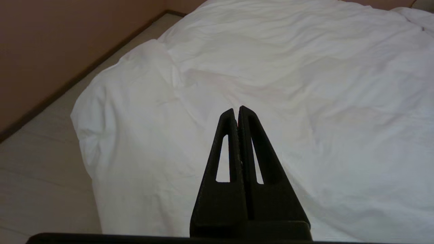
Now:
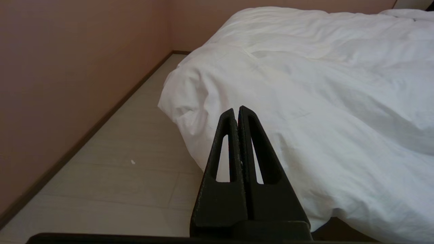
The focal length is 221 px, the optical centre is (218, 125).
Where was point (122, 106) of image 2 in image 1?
[93, 70]
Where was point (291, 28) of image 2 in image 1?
[267, 26]
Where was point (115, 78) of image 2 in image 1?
[85, 39]
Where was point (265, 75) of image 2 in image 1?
[169, 117]
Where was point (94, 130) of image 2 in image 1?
[54, 95]
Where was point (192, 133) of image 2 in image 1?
[88, 162]
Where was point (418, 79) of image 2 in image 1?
[347, 143]
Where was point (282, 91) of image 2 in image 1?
[177, 145]
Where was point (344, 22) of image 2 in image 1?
[337, 24]
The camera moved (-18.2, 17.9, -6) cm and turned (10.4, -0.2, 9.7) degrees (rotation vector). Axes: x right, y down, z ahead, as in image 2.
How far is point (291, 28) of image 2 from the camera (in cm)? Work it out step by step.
Match in image 1: (267, 26)
Lens distortion: small
With the camera's turn undone = (267, 26) rotated by (-10.4, 0.2, -9.7) degrees = (252, 64)
Shift in x = 252 − 291 = -39 px
Pixels from centre = 252 − 218 = 34 px
Depth = (focal length × move right − pixels from centre × move ahead) ÷ shift = (221 × (-18.2) − 34 × (-6)) ÷ (-39) = (-4022.2 − (-204)) ÷ (-39) = -3818.2 ÷ (-39) = 97.9 cm
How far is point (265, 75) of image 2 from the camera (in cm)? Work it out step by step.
Match in image 1: (169, 117)
Lens distortion: small
With the camera's turn undone = (169, 117) rotated by (-10.4, 0.2, -9.7) degrees = (172, 166)
Shift in x = 172 − 265 = -93 px
Pixels from centre = 172 − 218 = -46 px
Depth = (focal length × move right − pixels from centre × move ahead) ÷ shift = (221 × (-18.2) − (-46) × (-6)) ÷ (-93) = (-4022.2 − 276) ÷ (-93) = -4298.2 ÷ (-93) = 46.2 cm
